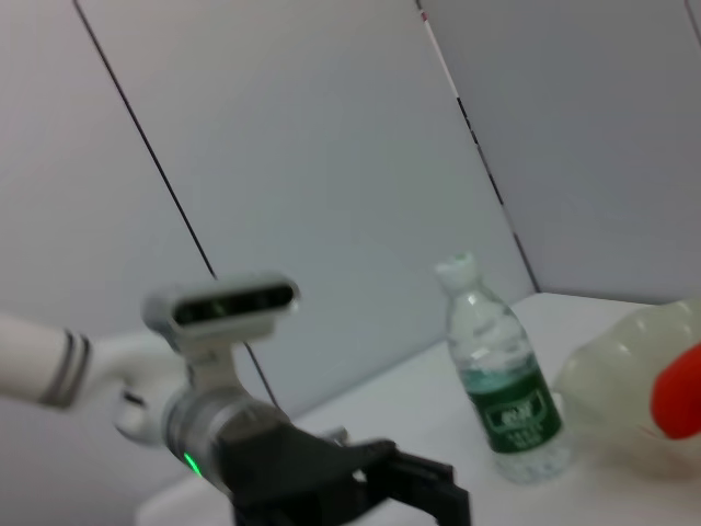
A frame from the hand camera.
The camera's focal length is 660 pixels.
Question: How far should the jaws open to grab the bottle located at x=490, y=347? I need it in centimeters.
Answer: 5.7 cm.

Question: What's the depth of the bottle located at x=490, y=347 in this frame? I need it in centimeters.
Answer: 48.3 cm.

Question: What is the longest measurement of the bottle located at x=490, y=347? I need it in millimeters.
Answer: 178 mm.

